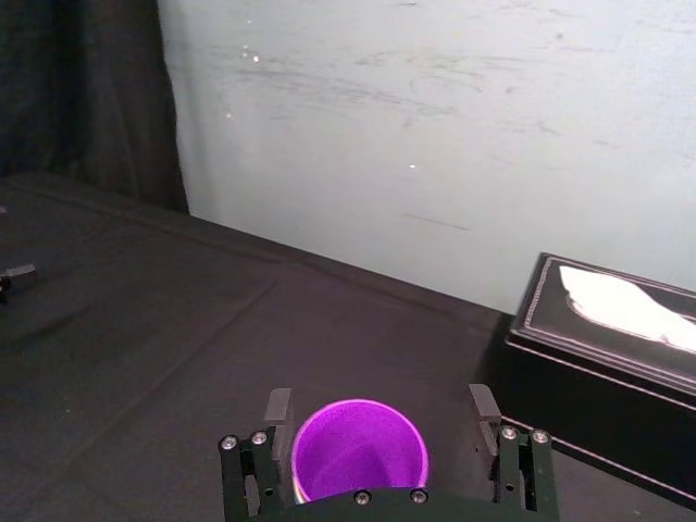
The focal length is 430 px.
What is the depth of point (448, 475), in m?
0.30
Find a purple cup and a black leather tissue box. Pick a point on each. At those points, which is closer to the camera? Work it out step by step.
Purple cup: pixel (356, 445), depth ≈ 23.9 cm
Black leather tissue box: pixel (600, 342), depth ≈ 28.6 cm
Depths: 23.9 < 28.6
Closer: purple cup
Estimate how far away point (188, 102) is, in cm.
88.5
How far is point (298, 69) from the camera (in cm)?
72.6
